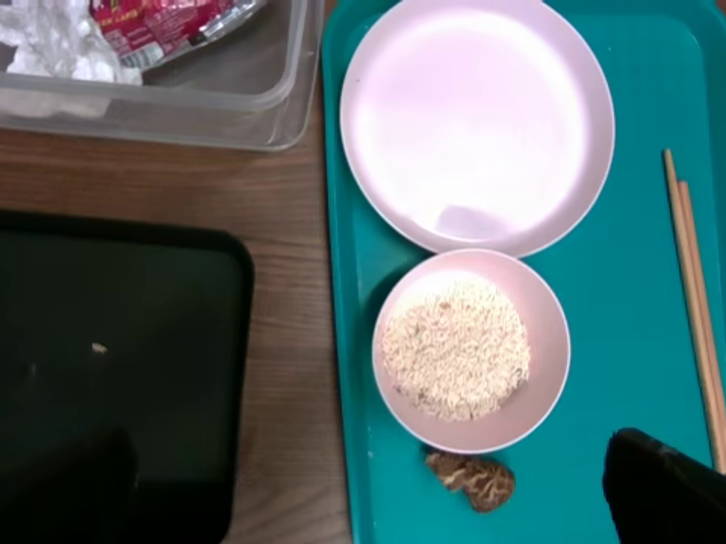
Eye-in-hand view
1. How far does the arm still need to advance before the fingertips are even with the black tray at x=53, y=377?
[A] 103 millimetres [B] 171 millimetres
B
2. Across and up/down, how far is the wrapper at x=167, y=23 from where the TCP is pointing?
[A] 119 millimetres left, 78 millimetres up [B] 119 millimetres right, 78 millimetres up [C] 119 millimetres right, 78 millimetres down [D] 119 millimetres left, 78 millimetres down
A
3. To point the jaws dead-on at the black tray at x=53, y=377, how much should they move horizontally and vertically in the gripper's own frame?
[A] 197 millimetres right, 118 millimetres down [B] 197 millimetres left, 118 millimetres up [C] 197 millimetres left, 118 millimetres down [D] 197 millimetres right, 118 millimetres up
C
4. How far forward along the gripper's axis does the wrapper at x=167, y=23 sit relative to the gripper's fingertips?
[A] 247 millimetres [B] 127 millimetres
A
